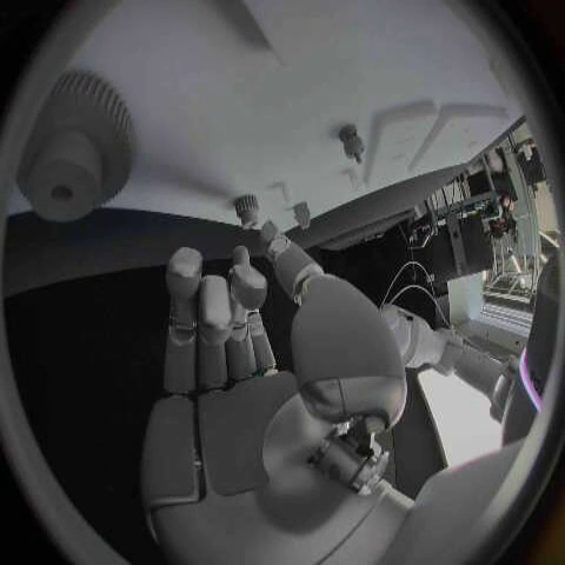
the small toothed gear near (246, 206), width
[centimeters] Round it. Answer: approx. 2 cm
